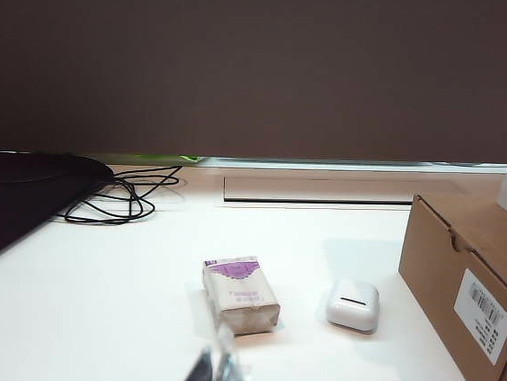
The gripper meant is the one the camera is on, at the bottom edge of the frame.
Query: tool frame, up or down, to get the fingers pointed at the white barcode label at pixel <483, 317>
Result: Down
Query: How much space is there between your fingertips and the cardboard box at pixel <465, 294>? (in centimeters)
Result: About 28.4 cm
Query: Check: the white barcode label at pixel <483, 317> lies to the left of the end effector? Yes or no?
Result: No
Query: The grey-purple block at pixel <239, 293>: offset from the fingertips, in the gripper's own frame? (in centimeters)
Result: 0.7 cm to the left, 15.6 cm down and 20.5 cm forward
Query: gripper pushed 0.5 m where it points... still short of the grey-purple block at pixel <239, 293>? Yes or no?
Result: No
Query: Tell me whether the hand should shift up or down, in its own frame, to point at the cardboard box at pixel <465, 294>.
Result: Down
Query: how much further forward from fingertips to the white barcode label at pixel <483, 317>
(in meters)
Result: About 0.158 m
